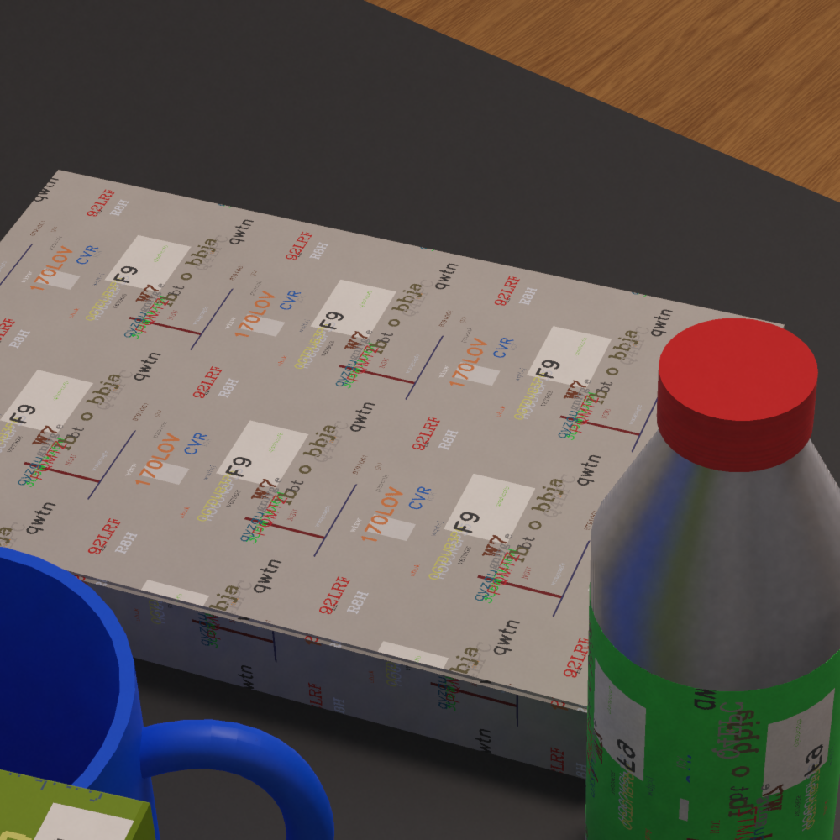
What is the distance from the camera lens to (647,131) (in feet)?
2.684

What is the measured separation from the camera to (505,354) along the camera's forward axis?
2.309ft

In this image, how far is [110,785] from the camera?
512 mm

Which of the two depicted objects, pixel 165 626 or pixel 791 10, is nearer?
pixel 165 626

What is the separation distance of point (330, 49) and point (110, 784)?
0.394 meters

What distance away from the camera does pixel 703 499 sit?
0.509m

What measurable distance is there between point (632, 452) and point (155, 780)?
14.6cm

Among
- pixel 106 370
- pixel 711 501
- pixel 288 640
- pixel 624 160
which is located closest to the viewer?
pixel 711 501

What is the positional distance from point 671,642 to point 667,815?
51 millimetres

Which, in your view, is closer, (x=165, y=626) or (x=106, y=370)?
(x=165, y=626)

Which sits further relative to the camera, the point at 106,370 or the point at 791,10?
the point at 791,10

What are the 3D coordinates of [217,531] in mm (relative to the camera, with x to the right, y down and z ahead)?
(-50, 27, 657)

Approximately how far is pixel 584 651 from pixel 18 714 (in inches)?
5.21

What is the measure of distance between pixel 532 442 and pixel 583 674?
0.081 m

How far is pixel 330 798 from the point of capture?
62.3cm

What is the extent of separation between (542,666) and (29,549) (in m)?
0.131

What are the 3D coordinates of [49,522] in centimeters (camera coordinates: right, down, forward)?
(-9.2, 2.5, 66.1)

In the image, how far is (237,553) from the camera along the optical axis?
651mm

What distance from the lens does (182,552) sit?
652mm

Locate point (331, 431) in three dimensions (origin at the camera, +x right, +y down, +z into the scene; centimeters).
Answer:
(-2.3, 0.3, 68.3)

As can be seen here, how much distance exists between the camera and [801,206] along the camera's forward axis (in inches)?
31.01

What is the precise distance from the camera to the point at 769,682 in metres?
0.524

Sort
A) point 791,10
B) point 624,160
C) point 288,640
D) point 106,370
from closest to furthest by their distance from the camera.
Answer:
point 288,640
point 106,370
point 624,160
point 791,10
